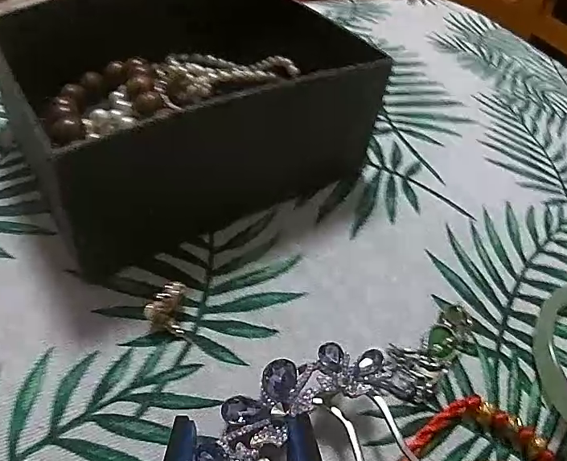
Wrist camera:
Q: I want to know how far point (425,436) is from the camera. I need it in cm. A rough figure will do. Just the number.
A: 13
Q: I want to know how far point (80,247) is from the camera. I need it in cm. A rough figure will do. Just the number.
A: 14
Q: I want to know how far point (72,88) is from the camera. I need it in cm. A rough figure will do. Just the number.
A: 22
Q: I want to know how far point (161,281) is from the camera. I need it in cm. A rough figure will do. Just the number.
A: 16
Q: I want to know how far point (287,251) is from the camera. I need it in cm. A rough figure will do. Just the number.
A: 18
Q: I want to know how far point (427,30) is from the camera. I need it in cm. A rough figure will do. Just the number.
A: 36
